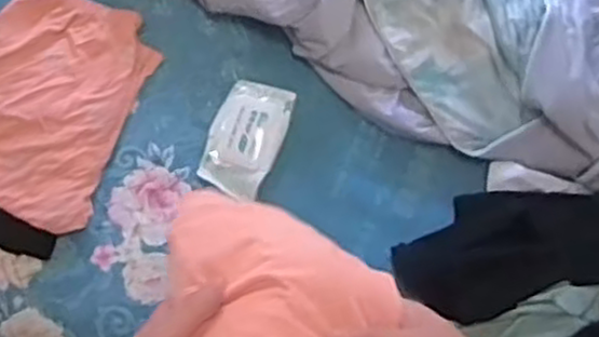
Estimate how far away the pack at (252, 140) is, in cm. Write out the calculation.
Edges: (270, 85), (223, 192)
Real size ≈ 15.8 cm
Apparent size = √((270 − 223)² + (192 − 85)²) = 117 px
Focal length ≈ 780 px
Distance = focal length × real size / apparent size = 780 × 15.8 / 117 = 105.3 cm
